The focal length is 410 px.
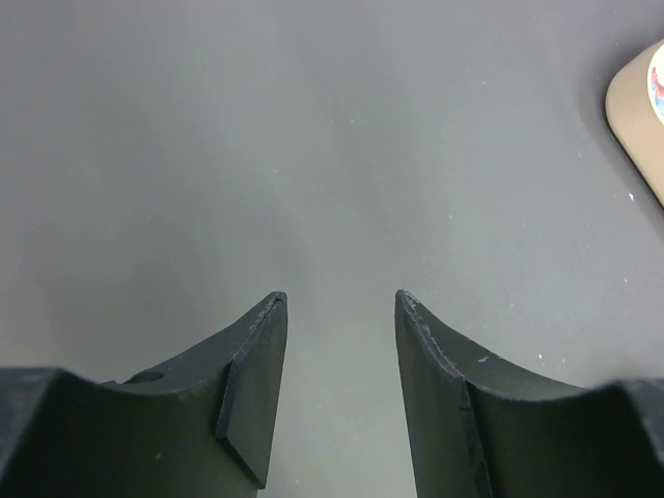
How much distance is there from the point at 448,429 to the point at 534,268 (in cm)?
26.9

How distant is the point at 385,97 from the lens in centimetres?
28.9

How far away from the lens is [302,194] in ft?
0.891

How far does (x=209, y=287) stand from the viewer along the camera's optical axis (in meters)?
0.255

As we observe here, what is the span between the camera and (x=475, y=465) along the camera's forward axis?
6.4cm

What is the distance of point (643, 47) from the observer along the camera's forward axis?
344 millimetres

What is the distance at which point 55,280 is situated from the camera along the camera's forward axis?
0.236 meters

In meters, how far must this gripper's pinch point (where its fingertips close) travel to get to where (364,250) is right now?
0.132

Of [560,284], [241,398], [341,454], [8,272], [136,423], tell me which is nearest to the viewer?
[136,423]

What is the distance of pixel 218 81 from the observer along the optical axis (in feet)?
0.864

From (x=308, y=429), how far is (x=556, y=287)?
214 millimetres

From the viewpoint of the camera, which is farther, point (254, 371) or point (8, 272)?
point (8, 272)

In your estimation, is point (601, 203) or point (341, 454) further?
point (601, 203)

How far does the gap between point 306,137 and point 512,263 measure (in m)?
0.178

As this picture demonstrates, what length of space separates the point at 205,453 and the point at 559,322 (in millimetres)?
314

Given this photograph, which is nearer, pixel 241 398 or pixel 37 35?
pixel 241 398

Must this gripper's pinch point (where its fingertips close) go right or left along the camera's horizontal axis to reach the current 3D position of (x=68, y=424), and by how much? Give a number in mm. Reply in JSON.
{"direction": "left", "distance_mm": 26}

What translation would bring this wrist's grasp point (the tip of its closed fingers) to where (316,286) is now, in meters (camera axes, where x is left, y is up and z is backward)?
(0.014, -0.006, -0.121)

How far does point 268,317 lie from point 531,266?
10.08 inches

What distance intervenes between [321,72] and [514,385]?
260 millimetres

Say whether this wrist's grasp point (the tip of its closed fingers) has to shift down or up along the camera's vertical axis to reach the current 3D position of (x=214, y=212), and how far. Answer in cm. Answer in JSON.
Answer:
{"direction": "up", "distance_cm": 4.3}

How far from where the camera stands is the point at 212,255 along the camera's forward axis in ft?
0.843

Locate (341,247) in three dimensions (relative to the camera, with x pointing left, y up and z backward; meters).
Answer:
(-0.003, 0.001, -0.276)

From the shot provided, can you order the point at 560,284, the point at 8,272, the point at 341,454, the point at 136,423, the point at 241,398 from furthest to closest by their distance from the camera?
the point at 560,284
the point at 341,454
the point at 8,272
the point at 241,398
the point at 136,423

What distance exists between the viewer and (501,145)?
308 mm

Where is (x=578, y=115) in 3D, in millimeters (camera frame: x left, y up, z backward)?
(-195, 109, -325)

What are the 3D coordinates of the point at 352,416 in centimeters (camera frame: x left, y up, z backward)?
(-1.0, -11.2, -27.2)
